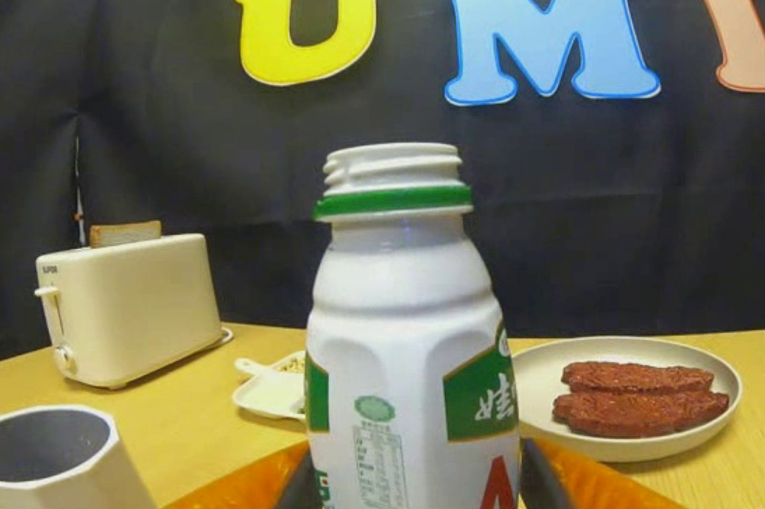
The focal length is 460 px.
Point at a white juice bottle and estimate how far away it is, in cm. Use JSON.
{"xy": [407, 346], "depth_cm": 9.5}
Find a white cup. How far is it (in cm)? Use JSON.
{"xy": [65, 448], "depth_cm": 14.5}
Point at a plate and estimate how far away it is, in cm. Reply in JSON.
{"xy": [537, 360], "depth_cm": 39.1}
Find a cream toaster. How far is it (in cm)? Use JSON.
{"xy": [127, 297], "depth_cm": 41.4}
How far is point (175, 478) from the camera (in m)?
0.244
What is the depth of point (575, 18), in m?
0.556
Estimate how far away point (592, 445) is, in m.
0.242
